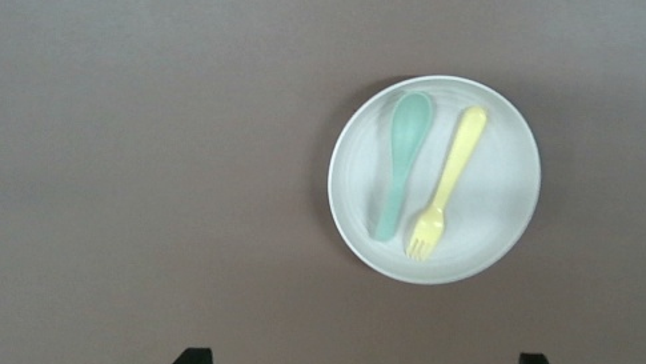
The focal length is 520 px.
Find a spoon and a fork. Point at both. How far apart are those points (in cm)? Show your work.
Spoon: pixel (413, 111), depth ≈ 46.5 cm
Fork: pixel (428, 231), depth ≈ 50.1 cm
Gap in the image plane ≈ 11.2 cm
Depth gap = 50.1 − 46.5 = 3.6 cm
Distance = √(gap in the image plane² + depth gap²) = √(11.2² + 3.6²) = 11.8 cm
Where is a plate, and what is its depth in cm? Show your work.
Pixel: (490, 208)
Opposite edges: (329, 179), (540, 179)
Size in pixels = 540 − 329 = 211 px
Physical size ≈ 19.9 cm
Depth = focal length × physical size / size in pixels = 520 × 19.9 / 211 = 49.0 cm
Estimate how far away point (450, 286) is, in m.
0.54
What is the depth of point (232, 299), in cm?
50.5
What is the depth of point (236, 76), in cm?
44.9
